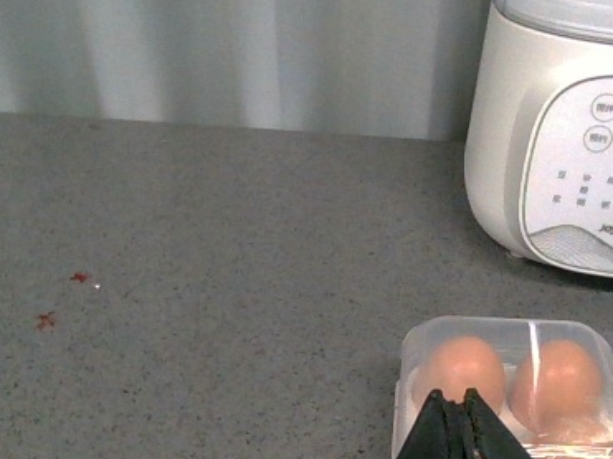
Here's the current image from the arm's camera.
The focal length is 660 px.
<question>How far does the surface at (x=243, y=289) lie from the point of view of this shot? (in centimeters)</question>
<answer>44.8 cm or so.</answer>
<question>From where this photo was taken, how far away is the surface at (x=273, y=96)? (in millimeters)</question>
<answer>Around 679 mm.</answer>
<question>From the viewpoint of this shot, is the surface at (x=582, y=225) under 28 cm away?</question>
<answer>No</answer>
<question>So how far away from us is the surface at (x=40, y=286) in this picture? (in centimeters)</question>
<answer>The surface at (x=40, y=286) sits about 45.5 cm away.</answer>
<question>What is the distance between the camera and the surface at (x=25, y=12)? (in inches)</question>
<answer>26.9 in or so.</answer>
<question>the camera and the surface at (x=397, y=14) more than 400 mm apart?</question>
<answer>Yes</answer>
